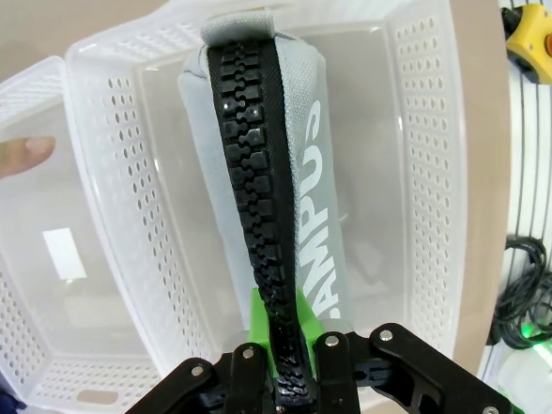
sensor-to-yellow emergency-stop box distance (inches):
10.7
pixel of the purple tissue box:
Purple tissue box not found.
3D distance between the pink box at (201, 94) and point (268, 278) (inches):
Not in the image.
